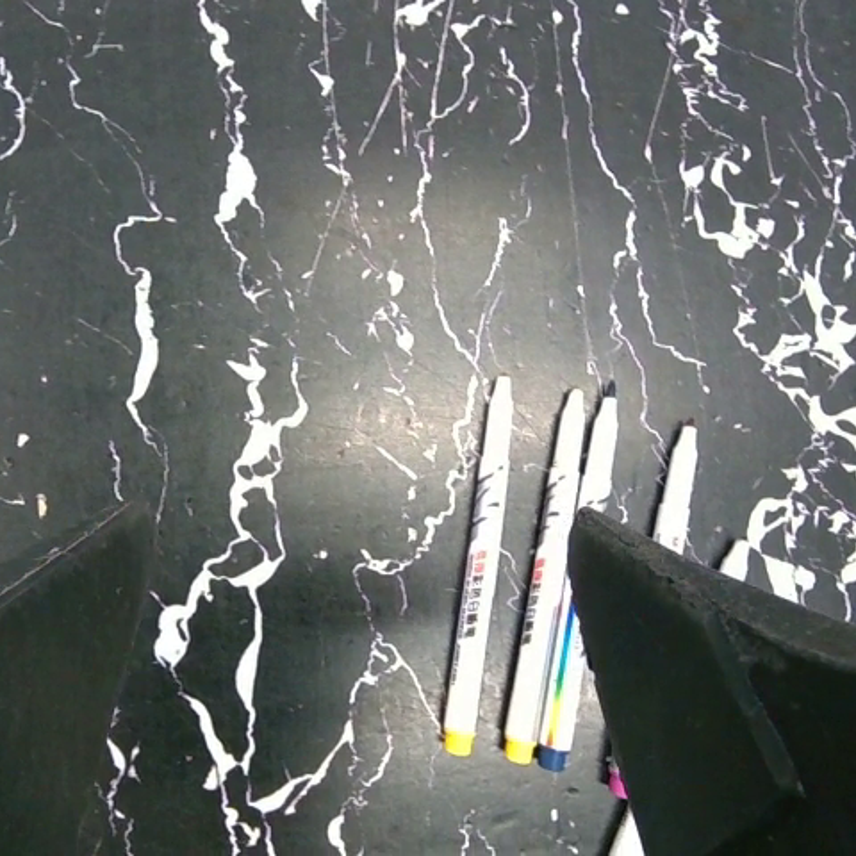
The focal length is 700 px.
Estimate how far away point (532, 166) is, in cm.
26.5
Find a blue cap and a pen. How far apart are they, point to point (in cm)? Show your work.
Blue cap: pixel (550, 758), depth ~ 23.2 cm
Pen: pixel (471, 637), depth ~ 23.3 cm
Difference across the image ~ 4.9 cm
Depth difference = 23.3 - 23.2 = 0.1 cm
Straight-line distance = sqrt(difference across the image**2 + depth difference**2) = sqrt(4.9**2 + 0.1**2) = 4.9 cm
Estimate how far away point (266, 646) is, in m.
0.24
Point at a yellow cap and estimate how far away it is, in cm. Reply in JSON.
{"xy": [459, 744], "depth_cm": 22.8}
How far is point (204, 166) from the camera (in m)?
0.26
